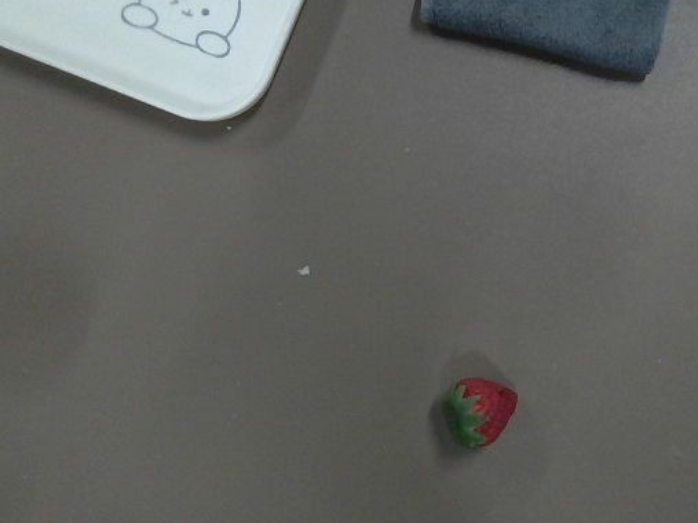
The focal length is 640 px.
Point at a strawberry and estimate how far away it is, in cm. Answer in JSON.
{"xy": [478, 406], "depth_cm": 28.7}
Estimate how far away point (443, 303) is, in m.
0.32
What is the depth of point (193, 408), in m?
0.32
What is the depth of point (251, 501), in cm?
31.3
